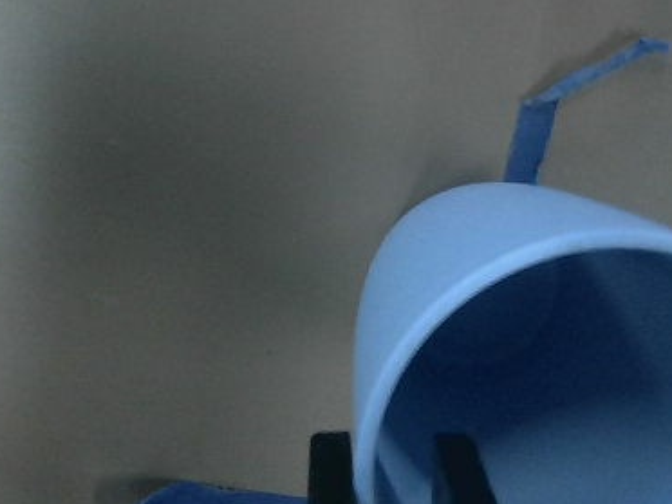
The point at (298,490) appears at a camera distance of 258 mm.
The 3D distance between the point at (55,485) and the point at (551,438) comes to 146 mm.
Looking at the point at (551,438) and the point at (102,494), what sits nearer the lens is the point at (551,438).
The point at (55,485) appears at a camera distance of 255 mm.
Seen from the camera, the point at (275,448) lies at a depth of 254 mm.
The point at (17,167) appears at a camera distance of 226 mm.
